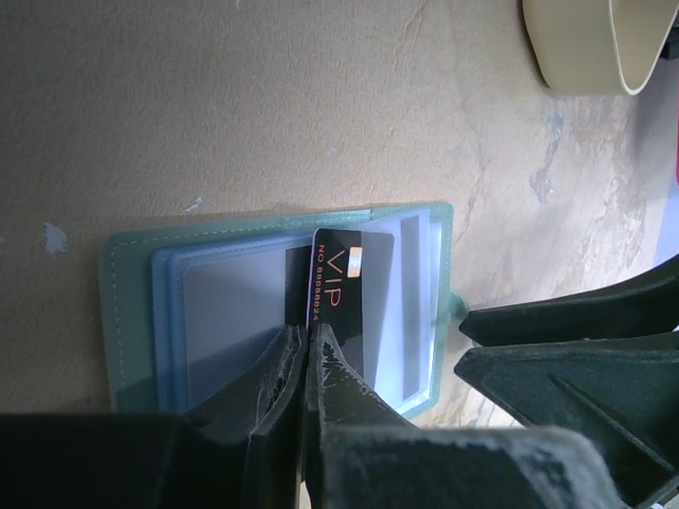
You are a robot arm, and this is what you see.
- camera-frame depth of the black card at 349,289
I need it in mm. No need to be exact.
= 169
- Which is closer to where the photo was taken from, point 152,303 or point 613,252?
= point 152,303
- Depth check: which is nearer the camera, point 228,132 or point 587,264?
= point 228,132
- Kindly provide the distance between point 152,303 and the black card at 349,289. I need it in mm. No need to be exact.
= 71
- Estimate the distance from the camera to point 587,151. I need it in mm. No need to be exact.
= 331
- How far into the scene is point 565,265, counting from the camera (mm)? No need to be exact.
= 346
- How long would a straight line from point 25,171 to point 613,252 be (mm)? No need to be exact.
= 464
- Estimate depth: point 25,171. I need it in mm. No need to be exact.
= 101
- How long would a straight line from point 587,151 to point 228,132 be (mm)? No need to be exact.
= 292
